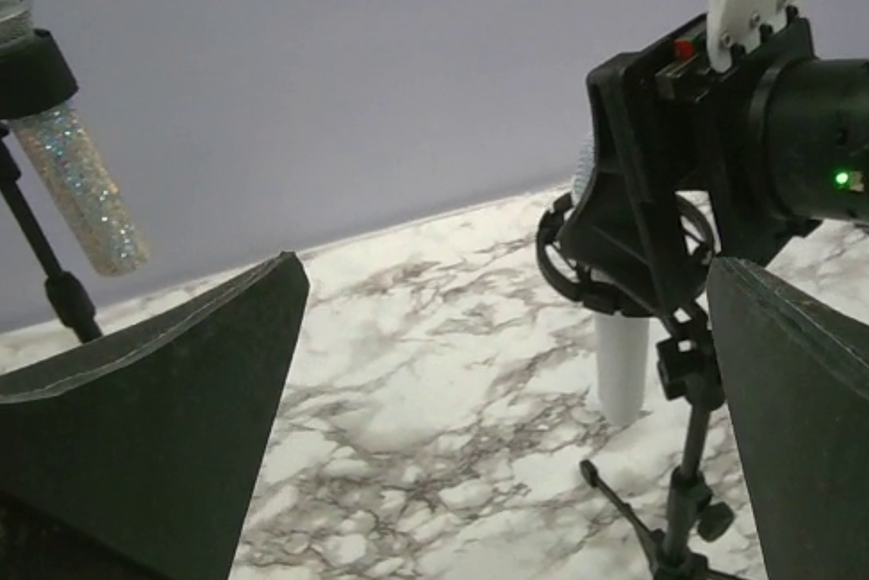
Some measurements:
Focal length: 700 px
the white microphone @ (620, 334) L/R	right
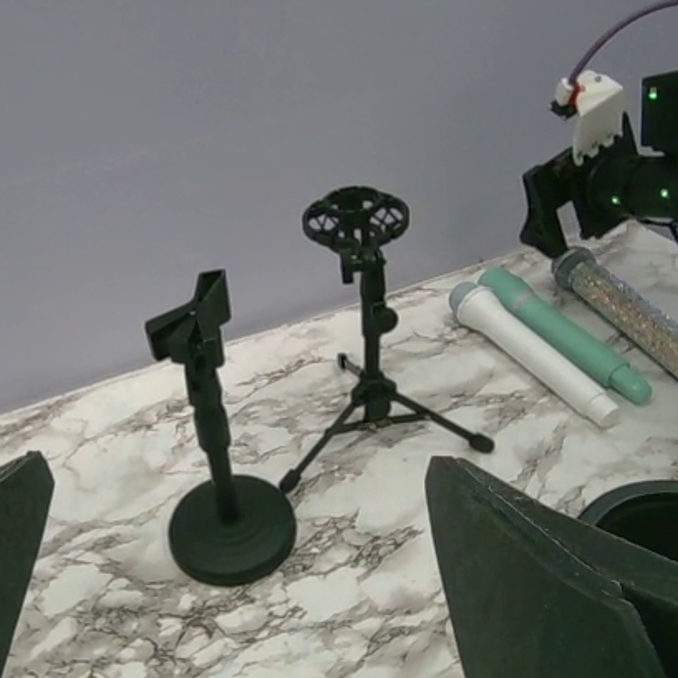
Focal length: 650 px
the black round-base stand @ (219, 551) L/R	left
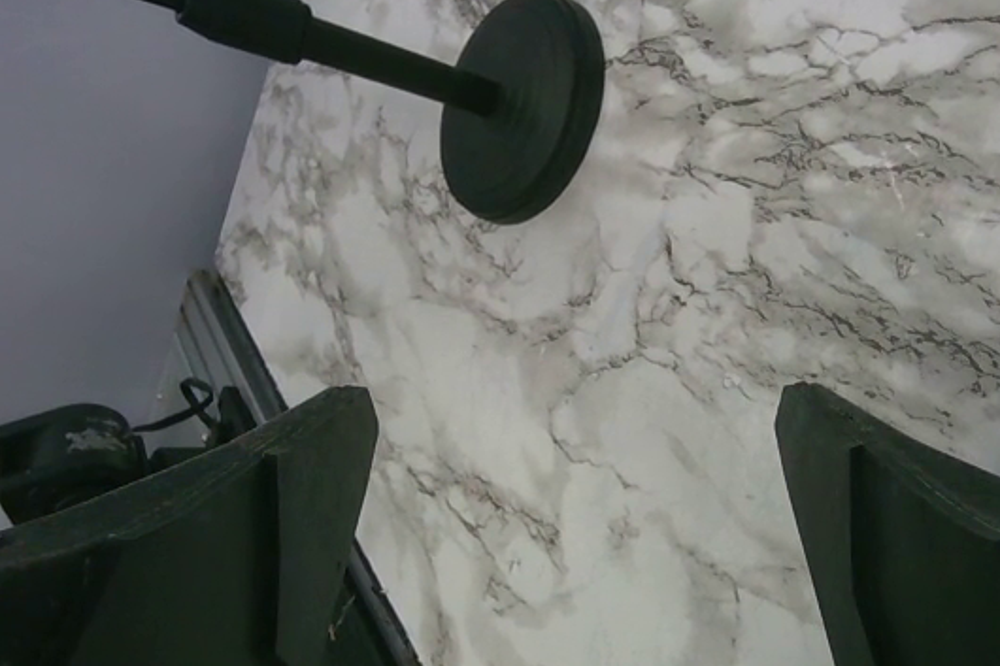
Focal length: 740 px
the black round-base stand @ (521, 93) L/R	left
